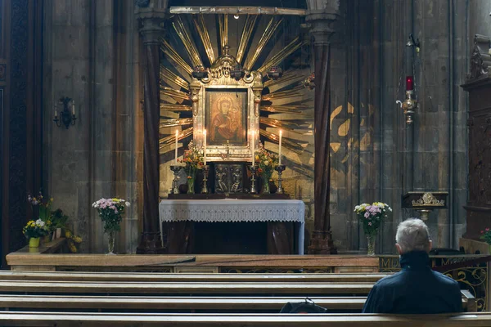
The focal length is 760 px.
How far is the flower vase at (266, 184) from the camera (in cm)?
1230.5
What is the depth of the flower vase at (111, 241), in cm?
1061.7
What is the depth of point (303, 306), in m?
4.547
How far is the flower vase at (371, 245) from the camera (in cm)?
1039.8
